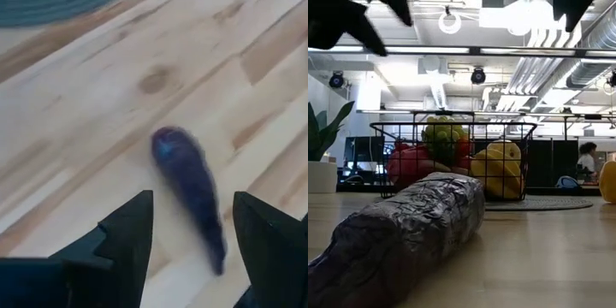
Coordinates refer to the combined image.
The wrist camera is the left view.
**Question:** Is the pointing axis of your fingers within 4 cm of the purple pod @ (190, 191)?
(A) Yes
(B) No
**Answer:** (B)

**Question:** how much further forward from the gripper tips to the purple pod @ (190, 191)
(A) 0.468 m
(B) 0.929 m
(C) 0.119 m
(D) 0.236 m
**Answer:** (C)

